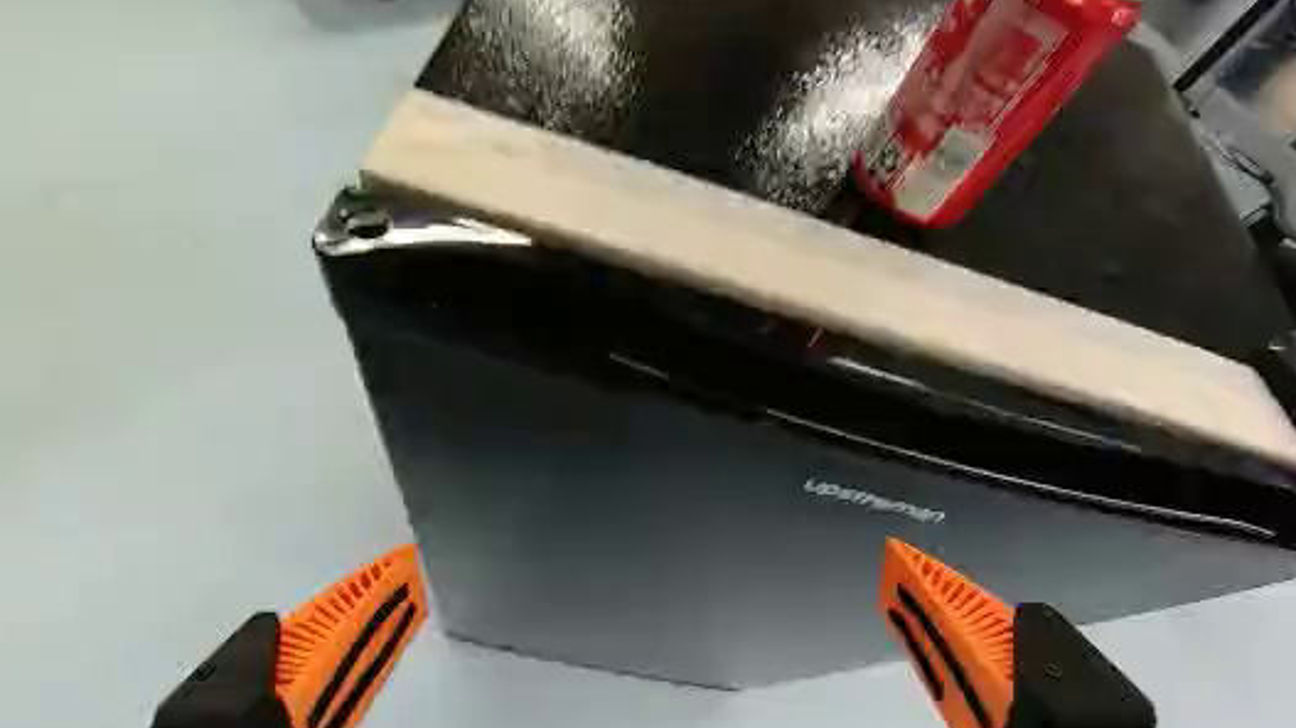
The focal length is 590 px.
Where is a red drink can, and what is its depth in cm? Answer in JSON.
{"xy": [1002, 84], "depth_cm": 21.5}
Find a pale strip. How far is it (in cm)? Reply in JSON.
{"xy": [827, 286], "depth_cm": 23.4}
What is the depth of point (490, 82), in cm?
23.5
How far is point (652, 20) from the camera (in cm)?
28.8
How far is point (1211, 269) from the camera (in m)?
0.325
